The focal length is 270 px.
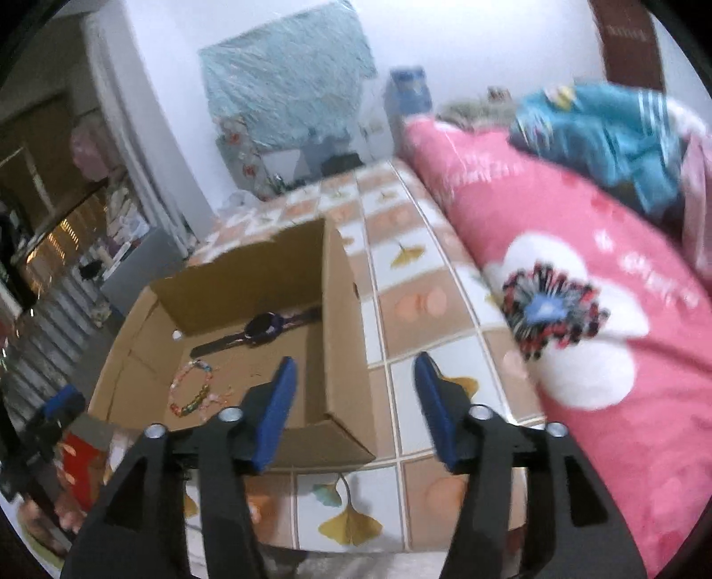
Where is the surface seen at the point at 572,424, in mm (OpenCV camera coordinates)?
(171, 101, 144)

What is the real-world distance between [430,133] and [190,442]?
789 millimetres

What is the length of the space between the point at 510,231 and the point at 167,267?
178.8 cm

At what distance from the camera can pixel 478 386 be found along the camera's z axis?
195 millimetres

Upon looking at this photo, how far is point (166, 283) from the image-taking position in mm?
333

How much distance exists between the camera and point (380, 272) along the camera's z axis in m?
0.350

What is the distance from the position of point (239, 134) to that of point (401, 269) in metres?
1.960

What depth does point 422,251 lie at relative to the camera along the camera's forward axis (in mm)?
340

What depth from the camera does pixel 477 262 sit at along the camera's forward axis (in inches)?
12.86

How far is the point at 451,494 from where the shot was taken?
0.150 metres

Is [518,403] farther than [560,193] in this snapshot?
No

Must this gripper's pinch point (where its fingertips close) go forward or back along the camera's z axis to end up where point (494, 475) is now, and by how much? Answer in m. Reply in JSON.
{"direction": "back", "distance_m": 0.081}

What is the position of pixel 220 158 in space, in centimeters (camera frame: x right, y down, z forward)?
(-104.1, -106.2, 177.3)

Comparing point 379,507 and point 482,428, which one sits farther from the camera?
point 379,507

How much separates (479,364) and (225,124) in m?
2.158

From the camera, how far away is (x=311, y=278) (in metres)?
0.339

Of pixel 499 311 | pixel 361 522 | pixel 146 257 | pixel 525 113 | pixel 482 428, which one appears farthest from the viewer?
pixel 146 257

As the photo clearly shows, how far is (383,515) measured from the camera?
0.158m

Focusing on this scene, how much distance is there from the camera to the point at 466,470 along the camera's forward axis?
60mm

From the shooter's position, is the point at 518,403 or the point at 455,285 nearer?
the point at 518,403

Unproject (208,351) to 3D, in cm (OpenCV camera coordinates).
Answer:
(-20.5, 8.0, 34.4)

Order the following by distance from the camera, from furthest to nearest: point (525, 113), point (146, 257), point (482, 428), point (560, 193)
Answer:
point (146, 257) > point (525, 113) > point (560, 193) > point (482, 428)

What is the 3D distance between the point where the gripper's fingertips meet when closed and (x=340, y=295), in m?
0.104

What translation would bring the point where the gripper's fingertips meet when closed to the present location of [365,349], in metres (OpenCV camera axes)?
(0.012, 0.019, 0.145)

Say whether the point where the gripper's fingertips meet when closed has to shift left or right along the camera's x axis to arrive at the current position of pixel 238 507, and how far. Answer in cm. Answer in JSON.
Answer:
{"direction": "left", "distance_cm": 2.6}

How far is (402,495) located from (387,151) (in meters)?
2.192

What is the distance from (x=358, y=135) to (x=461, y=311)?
2014 millimetres
